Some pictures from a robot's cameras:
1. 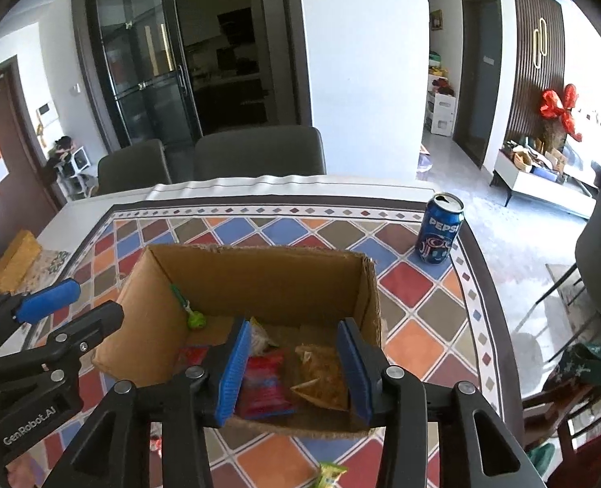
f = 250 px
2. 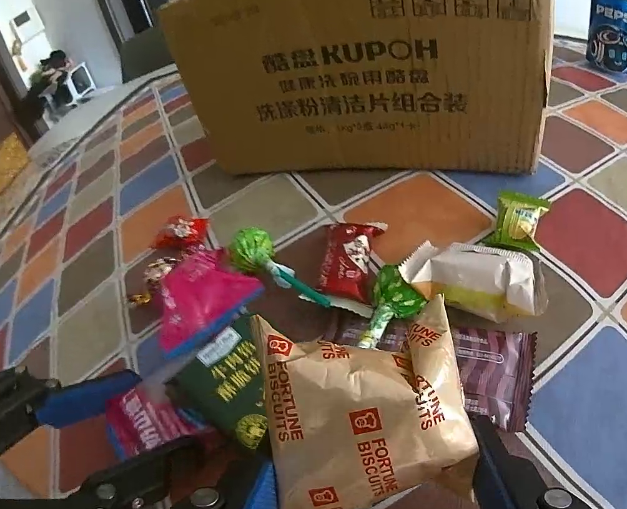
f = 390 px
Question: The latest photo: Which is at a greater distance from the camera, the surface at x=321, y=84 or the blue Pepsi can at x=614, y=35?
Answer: The blue Pepsi can at x=614, y=35.

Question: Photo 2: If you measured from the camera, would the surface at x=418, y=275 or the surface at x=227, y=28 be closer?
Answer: The surface at x=418, y=275.

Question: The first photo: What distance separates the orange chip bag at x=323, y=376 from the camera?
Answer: Approx. 23.3 cm.

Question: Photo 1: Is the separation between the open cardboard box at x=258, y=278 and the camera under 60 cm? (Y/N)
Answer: Y.

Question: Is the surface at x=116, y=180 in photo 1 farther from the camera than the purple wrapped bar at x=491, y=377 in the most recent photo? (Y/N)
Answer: Y.

